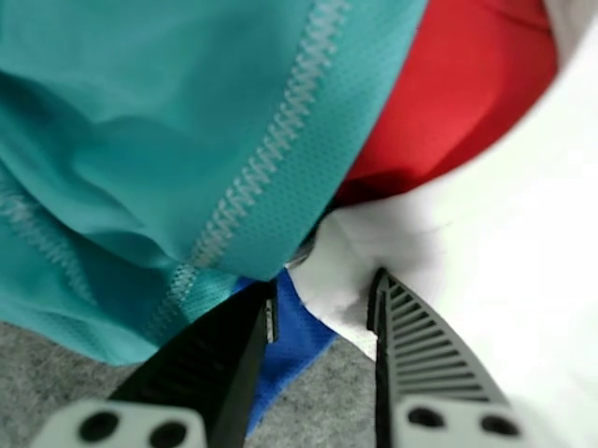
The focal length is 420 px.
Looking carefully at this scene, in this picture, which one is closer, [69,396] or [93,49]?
[93,49]

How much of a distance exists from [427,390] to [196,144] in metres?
0.066

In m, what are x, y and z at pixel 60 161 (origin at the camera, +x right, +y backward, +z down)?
(-0.048, -0.088, -0.012)

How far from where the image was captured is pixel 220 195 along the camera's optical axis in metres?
0.081

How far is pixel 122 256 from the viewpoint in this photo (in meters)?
0.108

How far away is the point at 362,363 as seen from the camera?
0.132 metres

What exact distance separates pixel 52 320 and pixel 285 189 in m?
0.068

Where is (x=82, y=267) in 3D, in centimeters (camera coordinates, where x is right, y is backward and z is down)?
(-4.9, -10.1, 1.1)

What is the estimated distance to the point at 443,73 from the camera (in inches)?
3.05

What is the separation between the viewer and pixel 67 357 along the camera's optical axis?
130 millimetres

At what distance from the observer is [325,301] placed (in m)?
0.124

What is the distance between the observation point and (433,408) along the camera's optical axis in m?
0.076

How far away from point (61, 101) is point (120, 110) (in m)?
0.014

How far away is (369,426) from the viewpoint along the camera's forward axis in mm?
136

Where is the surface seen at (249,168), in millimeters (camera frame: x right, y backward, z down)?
(-8, -80, -10)

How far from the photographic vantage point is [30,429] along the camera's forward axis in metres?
0.133

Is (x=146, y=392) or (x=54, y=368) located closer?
(x=146, y=392)

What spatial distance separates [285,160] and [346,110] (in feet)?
0.046

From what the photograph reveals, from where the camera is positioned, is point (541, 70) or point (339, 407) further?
point (339, 407)

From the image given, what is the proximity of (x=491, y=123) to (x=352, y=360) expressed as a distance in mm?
82

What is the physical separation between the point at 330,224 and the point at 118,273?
58 millimetres
